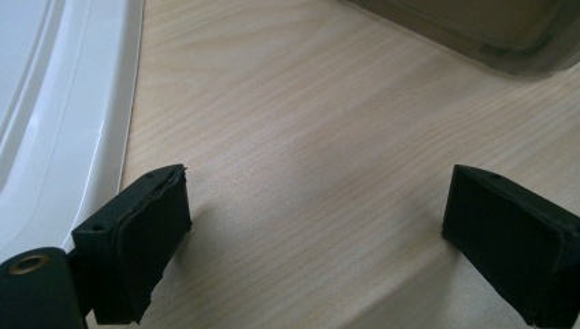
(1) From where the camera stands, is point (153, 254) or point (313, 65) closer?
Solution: point (153, 254)
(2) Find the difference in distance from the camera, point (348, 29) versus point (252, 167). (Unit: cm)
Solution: 3.3 cm
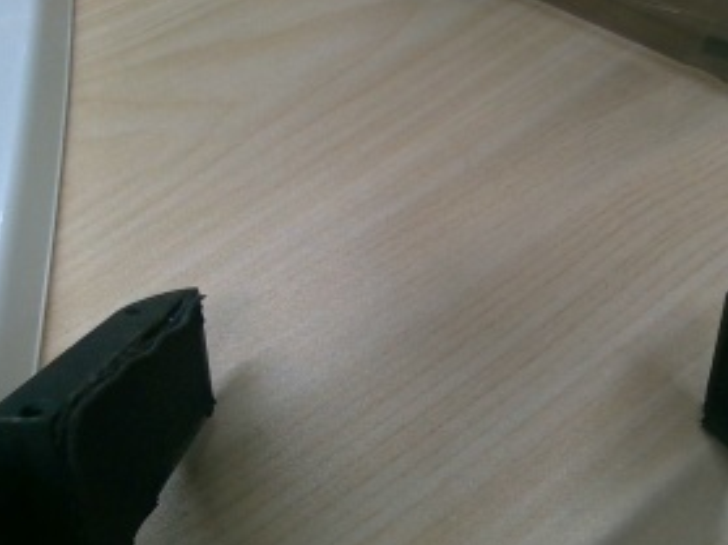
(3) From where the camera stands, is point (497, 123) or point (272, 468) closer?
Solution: point (272, 468)
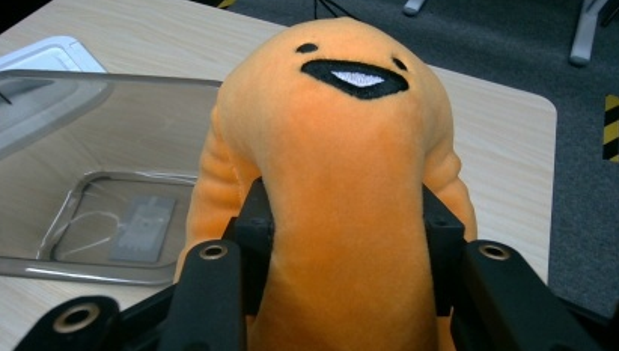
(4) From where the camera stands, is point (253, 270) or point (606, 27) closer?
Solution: point (253, 270)
